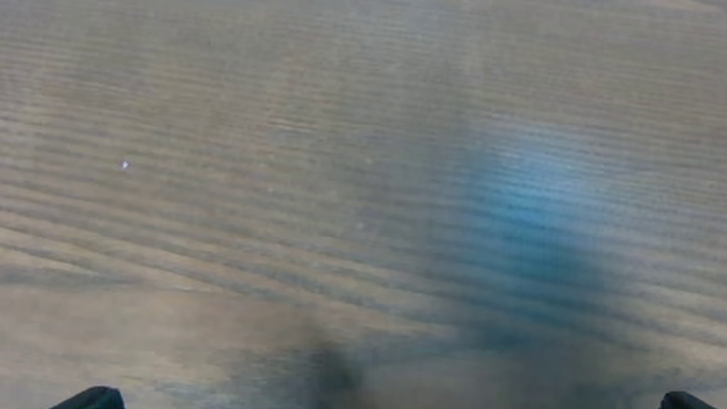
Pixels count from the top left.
The distance from the camera to pixel [14, 362] is 0.20 metres.
In the real scene, pixel [14, 362] and pixel [355, 318] are separated by 0.12 metres, point to point.
The range from the camera to pixel [594, 185] is 0.23 metres.
In this image, the depth of pixel [72, 234] is roughly 0.23 metres.
Along the camera's viewing axis, pixel [251, 102] is 0.26 metres out.
In this image, the depth of pixel [520, 74] is roughly 0.26 metres.
